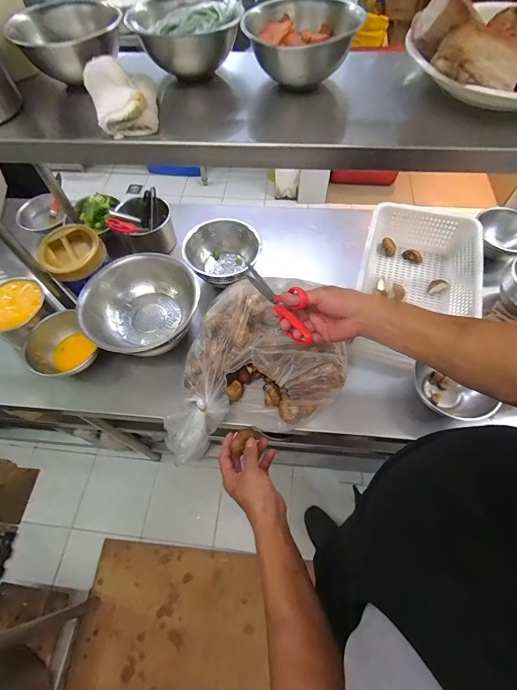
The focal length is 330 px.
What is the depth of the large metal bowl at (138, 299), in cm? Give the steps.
Opposite edges: (77, 303), (198, 303)
True size ≈ 28.2 cm
Size in pixels = 198 - 77 = 121 px
Distance = focal length * true size / size in pixels = 330 * 28.2 / 121 = 76.9 cm
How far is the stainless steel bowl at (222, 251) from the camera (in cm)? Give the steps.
Opposite edges: (181, 249), (262, 249)
True size ≈ 21.1 cm
Size in pixels = 262 - 181 = 81 px
Distance = focal length * true size / size in pixels = 330 * 21.1 / 81 = 86.0 cm
